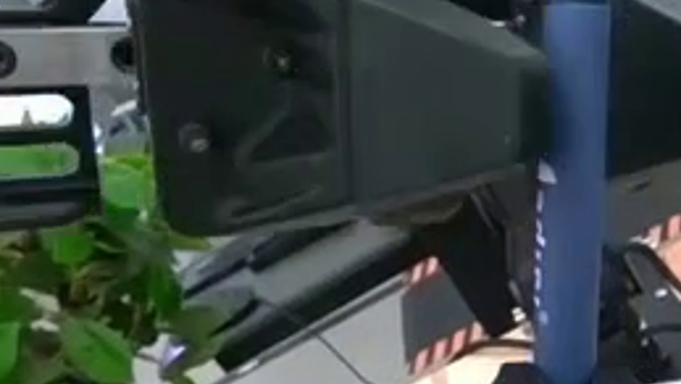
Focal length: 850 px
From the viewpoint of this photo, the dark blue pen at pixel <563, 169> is 9.8 centimetres away.
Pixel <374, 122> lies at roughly 11.9 centimetres from the camera.
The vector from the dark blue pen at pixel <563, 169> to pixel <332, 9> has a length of 4.2 centimetres.
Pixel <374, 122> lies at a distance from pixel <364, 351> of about 259.1 centimetres.
